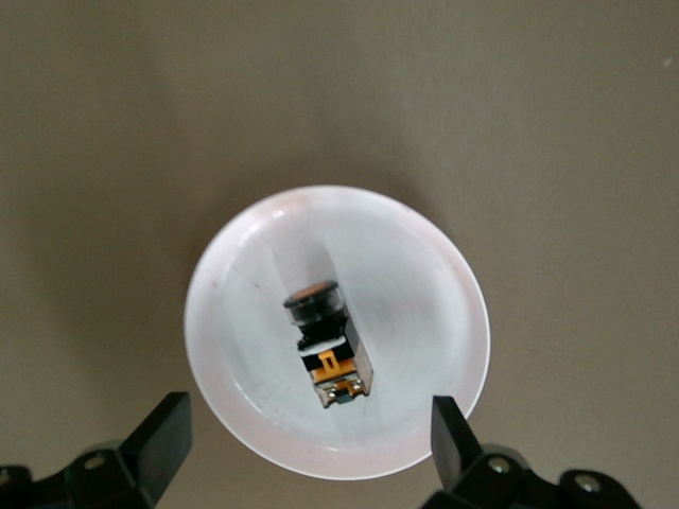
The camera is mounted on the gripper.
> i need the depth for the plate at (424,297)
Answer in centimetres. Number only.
24.7
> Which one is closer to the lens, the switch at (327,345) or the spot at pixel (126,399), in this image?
switch at (327,345)
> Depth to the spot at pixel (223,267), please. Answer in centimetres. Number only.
25.6
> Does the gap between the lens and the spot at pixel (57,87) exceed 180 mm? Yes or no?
yes
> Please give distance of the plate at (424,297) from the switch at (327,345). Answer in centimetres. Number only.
6.7
